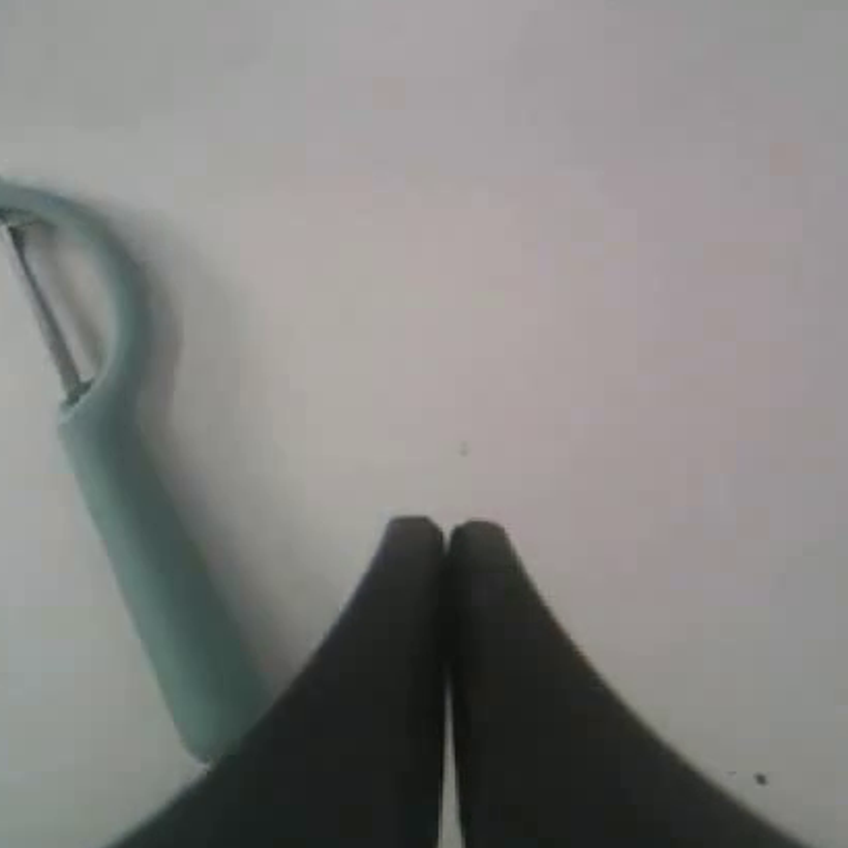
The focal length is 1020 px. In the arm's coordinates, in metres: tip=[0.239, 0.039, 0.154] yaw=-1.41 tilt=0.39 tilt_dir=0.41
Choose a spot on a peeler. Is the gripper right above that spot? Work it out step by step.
Peeler: at (118, 468)
Going straight down, the gripper lands at: (485, 508)
Gap right in the picture ≈ -0.093 m
Gap up in the picture ≈ 0.008 m
Picture right, in the arm's axes = (cos(yaw), sin(yaw)) = (cos(-1.41), sin(-1.41)) = (0.160, -0.987)
Picture up, in the arm's axes = (-sin(yaw), cos(yaw)) = (0.987, 0.160)
Move = gap right × picture right + gap up × picture up = -0.093 × (0.160, -0.987) + 0.008 × (0.987, 0.160) = (-0.007, 0.093) m
Target = tip + move = (0.239, 0.039) + (-0.007, 0.093) = (0.232, 0.132) m
Distance to move = √((-0.007)² + 0.093²) = 0.093 m
Lined up (within 0.02 m)? 0.093 ≥ 0.02, so no
